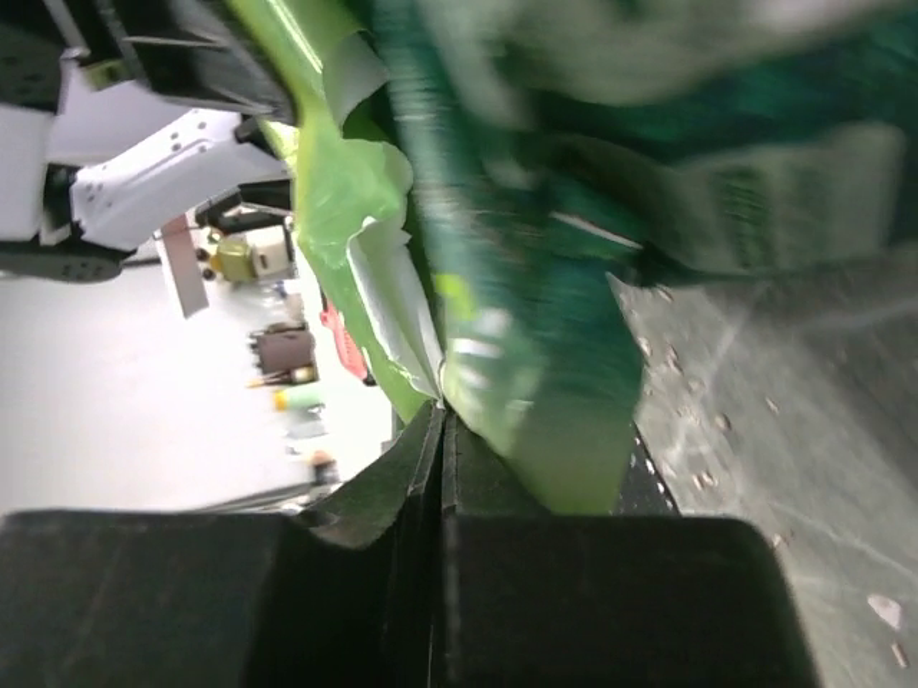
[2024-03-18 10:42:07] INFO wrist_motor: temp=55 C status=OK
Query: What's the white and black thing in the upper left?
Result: Part of a robot arm
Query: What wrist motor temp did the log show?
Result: The log shows the wrist motor at 55 C.
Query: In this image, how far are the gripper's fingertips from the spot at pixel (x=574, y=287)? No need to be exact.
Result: Close to 6 cm.
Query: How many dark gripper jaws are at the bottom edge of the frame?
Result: Two
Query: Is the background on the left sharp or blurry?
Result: Blurry
